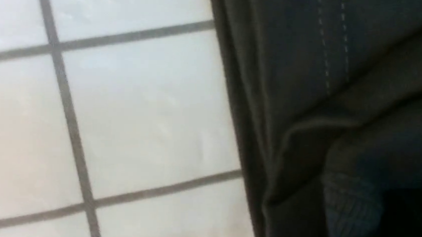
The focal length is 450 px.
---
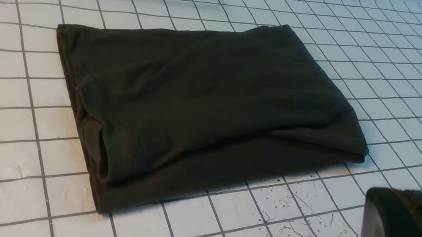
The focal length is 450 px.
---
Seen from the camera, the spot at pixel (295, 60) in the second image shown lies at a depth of 57.4 centimetres.
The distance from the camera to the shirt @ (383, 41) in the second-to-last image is 10.4 centimetres.
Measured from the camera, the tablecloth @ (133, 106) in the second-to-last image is 10.6 centimetres away.
